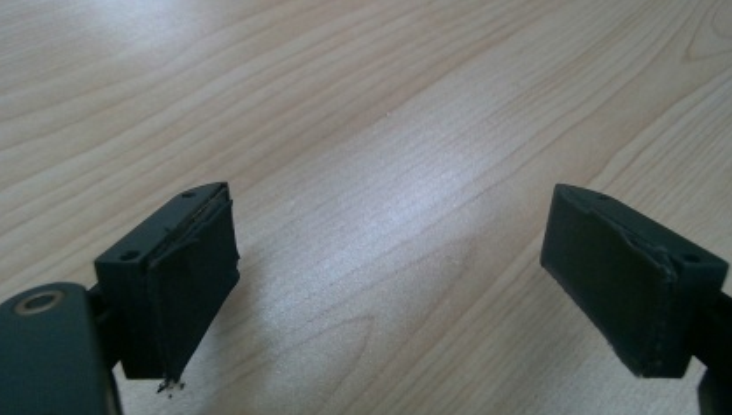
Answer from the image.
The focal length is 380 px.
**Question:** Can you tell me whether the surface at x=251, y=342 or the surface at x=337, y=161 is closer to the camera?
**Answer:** the surface at x=251, y=342

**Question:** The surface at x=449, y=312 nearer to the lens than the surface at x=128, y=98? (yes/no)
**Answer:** yes

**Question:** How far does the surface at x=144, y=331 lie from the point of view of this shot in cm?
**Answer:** 6.7cm

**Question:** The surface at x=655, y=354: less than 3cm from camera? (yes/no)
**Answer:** no

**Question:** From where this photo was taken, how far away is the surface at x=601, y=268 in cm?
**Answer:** 7.9cm

